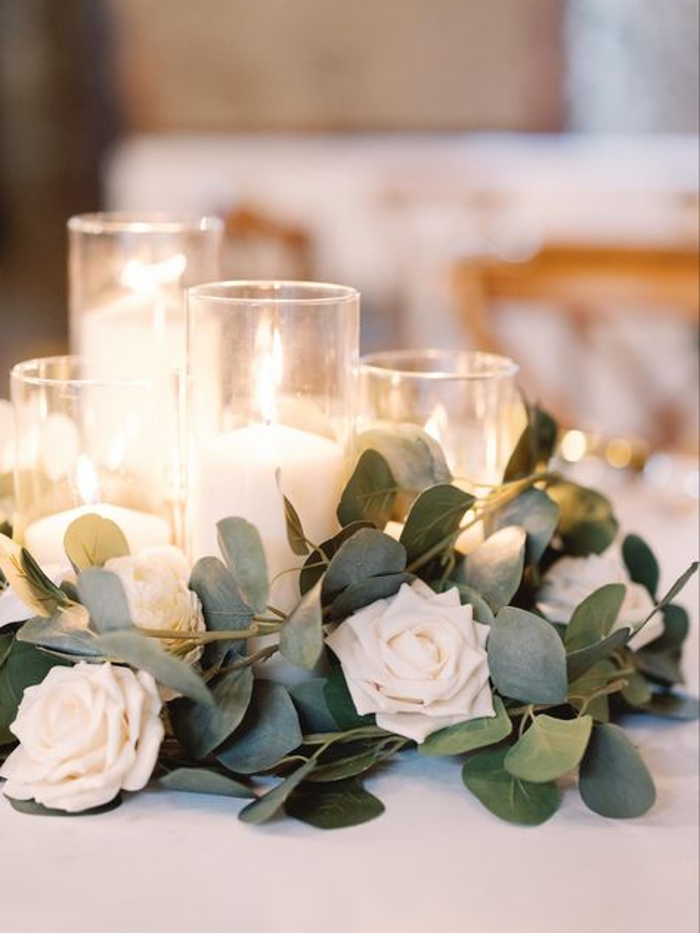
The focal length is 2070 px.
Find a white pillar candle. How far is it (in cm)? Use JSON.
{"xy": [260, 496], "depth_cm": 101.5}
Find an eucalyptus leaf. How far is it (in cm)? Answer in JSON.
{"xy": [154, 663], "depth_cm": 92.0}
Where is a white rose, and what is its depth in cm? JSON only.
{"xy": [415, 661], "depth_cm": 98.5}
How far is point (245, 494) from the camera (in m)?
1.02
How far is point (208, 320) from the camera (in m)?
1.02
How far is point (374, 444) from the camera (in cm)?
105.4
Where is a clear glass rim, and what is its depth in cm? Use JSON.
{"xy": [270, 287], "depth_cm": 105.5}
